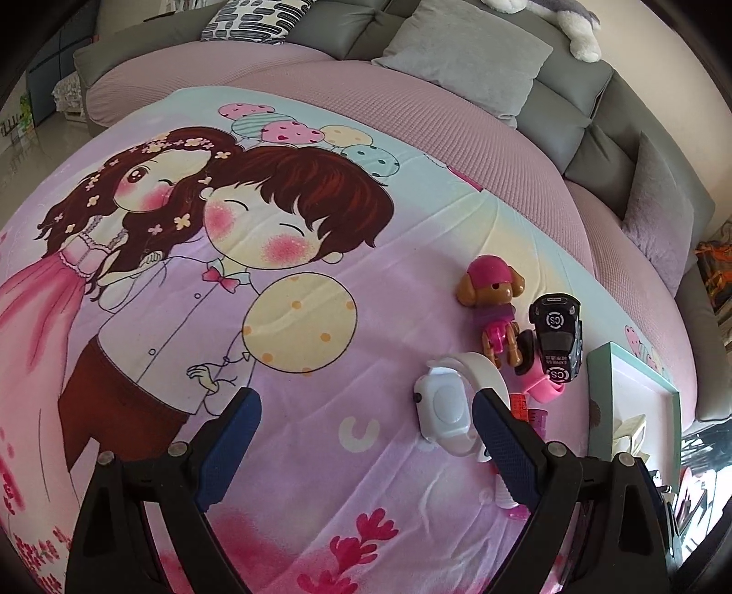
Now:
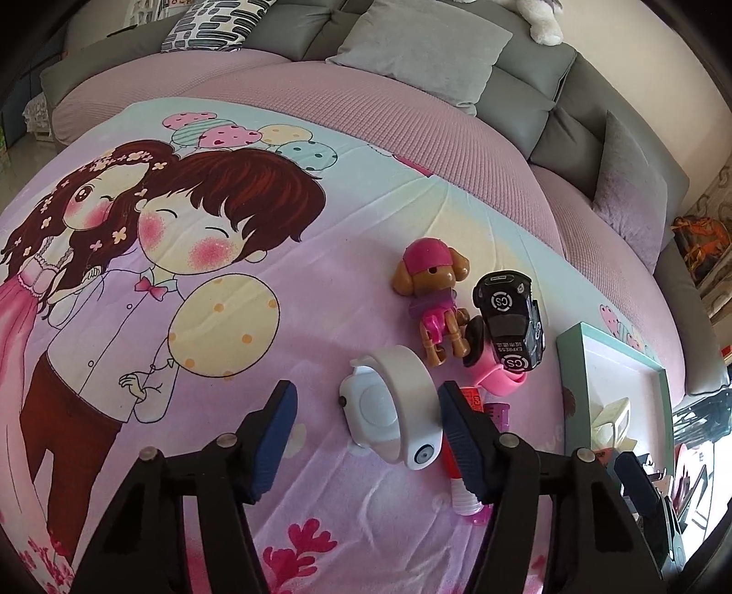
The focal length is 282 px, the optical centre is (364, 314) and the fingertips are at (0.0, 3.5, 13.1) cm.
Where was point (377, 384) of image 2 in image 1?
[448, 384]
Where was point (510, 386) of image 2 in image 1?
[552, 394]
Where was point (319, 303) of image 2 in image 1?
[393, 307]
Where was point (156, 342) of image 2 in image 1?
[229, 335]
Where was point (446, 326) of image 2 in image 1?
[506, 338]
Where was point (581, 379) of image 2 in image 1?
[607, 394]
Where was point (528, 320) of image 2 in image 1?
[574, 337]
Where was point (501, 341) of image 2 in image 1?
[549, 354]
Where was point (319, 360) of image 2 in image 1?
[393, 361]
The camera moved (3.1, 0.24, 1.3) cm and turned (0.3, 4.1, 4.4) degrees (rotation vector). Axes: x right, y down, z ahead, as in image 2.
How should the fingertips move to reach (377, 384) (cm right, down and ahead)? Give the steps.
Match in image 1: (448, 384)
Lens distortion: too large to triangulate
Depth by eye ≈ 13.7 cm
Right of the camera = (x - centre x) * depth / focal length = (377 - 364) * 13.7 / 282 = 0.6 cm
Down from the camera = (y - centre y) * depth / focal length = (384 - 314) * 13.7 / 282 = 3.4 cm
Offset = (right, down, depth) - fingertips = (0.6, 3.4, 13.7) - (0.0, 3.5, 13.1) = (0.6, -0.1, 0.6) cm
If I closed now, would that point be between the fingertips? maybe
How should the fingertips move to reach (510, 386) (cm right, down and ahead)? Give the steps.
Match in image 1: (552, 394)
Lens distortion: too large to triangulate
Depth by eye ≈ 14.4 cm
Right of the camera ≈ 8.5 cm
Down from the camera ≈ 4.2 cm
Offset = (right, down, depth) - fingertips = (8.5, 4.2, 14.4) - (0.0, 3.5, 13.1) = (8.5, 0.7, 1.3) cm
If I closed now, would that point be between the fingertips? no
